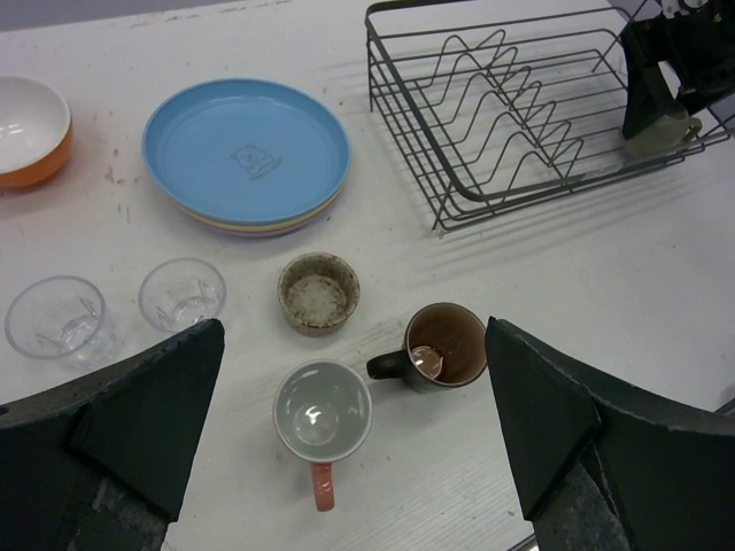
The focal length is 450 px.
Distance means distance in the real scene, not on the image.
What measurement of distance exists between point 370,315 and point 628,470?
1.187 feet

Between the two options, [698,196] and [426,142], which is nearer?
[426,142]

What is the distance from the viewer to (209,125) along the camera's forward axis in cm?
46.6

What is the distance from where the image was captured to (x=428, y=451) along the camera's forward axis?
0.39 m

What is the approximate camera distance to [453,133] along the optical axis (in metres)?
0.55

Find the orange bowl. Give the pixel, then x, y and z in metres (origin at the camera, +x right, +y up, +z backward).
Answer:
[30,126], at (-0.333, 0.147, -0.428)

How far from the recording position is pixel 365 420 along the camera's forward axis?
1.005 feet

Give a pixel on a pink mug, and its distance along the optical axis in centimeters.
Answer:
(324, 413), 32.7 centimeters

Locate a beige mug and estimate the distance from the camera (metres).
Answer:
[317, 293], 0.424 metres

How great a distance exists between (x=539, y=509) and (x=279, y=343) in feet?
1.06

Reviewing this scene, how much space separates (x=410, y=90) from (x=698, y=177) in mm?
405

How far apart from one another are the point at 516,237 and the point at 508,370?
39.9cm

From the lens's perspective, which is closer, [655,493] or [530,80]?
[655,493]

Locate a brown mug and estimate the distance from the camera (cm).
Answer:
[446, 344], 40.4 cm

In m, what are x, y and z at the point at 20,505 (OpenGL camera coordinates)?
(-0.053, -0.034, -0.067)

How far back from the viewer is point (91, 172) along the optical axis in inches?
17.47

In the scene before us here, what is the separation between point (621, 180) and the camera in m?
0.57

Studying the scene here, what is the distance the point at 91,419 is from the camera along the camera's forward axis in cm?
8.1

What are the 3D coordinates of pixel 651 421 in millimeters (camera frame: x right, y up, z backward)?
(42, -21, -66)

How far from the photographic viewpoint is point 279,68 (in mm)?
547

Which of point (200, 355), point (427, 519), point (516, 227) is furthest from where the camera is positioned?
point (516, 227)
